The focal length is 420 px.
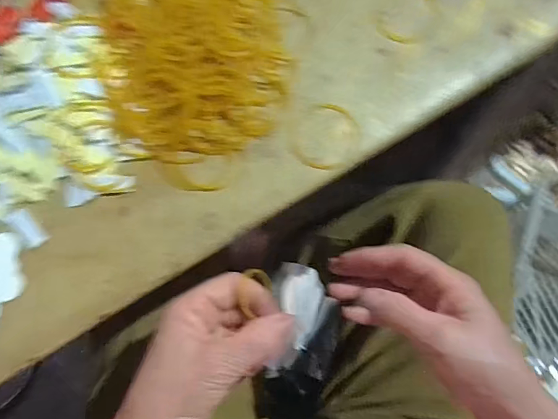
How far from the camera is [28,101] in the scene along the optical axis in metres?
0.284

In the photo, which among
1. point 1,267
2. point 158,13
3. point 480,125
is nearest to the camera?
point 1,267

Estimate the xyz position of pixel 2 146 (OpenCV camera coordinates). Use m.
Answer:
(-0.190, -0.043, 0.279)

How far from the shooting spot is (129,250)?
0.281 metres

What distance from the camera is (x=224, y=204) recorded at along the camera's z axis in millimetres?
292

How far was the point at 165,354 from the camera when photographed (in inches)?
9.87

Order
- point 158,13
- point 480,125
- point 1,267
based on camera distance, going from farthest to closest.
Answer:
1. point 480,125
2. point 158,13
3. point 1,267

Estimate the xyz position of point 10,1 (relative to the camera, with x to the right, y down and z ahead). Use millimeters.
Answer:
(-196, -151, 301)

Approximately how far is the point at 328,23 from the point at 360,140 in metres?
0.093

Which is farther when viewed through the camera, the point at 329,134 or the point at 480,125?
the point at 480,125

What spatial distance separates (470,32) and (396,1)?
6.0 centimetres

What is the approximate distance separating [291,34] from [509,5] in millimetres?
169

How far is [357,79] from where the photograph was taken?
31.8cm

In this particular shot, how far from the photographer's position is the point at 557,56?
951 millimetres

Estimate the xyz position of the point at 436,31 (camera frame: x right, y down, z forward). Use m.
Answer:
(0.116, -0.132, 0.328)

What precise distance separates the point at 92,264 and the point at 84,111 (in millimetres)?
107

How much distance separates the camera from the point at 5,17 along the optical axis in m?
0.298

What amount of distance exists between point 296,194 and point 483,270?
10.82 inches

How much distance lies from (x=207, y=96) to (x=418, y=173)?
0.886 metres

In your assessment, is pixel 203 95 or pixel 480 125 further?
pixel 480 125

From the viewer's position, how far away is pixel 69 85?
0.289m

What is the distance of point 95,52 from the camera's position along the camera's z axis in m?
0.299

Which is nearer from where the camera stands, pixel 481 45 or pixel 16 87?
pixel 16 87
